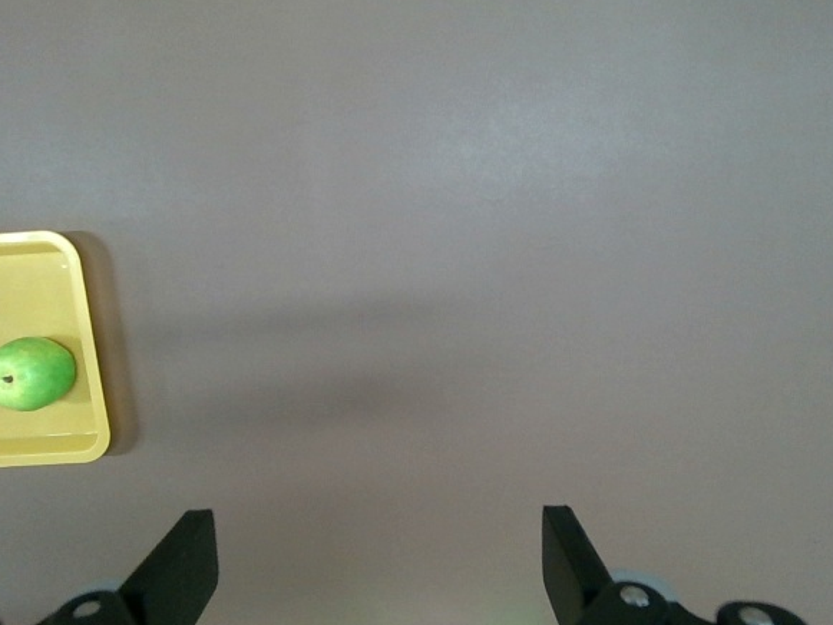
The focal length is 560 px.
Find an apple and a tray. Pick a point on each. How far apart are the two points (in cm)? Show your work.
Apple: pixel (26, 371), depth ≈ 57.2 cm
Tray: pixel (19, 278), depth ≈ 62.0 cm
Offset in the image plane ≈ 10.9 cm
Depth offset = 62.0 - 57.2 = 4.8 cm
Distance = √(offset in the image plane² + depth offset²) = √(10.9² + 4.8²) = 11.9 cm
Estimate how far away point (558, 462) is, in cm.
63.6
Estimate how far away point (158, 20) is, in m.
0.566
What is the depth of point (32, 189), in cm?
60.5
